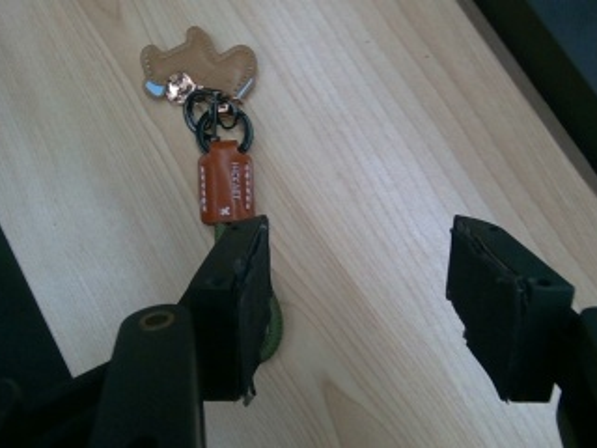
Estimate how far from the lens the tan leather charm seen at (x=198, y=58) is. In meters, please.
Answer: About 0.203 metres.
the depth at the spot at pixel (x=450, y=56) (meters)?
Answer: About 0.202 metres.
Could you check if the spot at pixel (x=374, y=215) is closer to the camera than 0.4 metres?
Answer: Yep.
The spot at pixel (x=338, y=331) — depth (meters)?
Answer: About 0.189 metres.
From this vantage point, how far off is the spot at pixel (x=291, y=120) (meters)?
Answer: About 0.204 metres.
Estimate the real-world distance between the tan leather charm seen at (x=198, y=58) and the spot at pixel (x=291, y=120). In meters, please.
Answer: About 0.055 metres.
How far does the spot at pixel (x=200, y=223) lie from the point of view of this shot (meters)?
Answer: About 0.201 metres.
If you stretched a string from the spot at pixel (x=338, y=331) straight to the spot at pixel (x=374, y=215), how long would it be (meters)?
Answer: About 0.057 metres.
